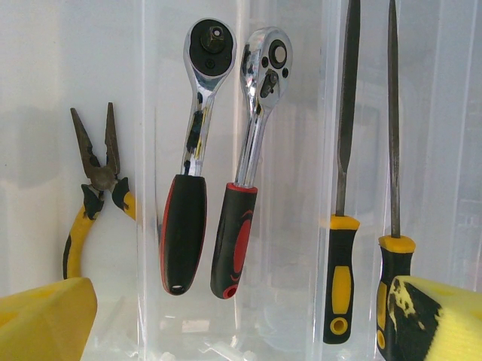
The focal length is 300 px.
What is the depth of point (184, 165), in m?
0.163
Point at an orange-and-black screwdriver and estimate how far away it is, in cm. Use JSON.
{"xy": [397, 247], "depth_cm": 13.6}
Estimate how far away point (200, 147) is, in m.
0.162
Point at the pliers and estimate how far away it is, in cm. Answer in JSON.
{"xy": [102, 177], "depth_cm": 23.2}
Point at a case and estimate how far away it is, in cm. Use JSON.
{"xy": [84, 56], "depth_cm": 22.9}
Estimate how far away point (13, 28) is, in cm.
22.6
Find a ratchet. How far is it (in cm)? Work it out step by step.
Location: (266, 60)
Edge pixels: (232, 295), (271, 27)
Size in pixels = sqrt((271 - 232)^2 + (295 - 27)^2) = 271 px
True size: about 14.7 cm
Distance = focal length * true size / size in pixels = 300 * 14.7 / 271 = 16.3 cm
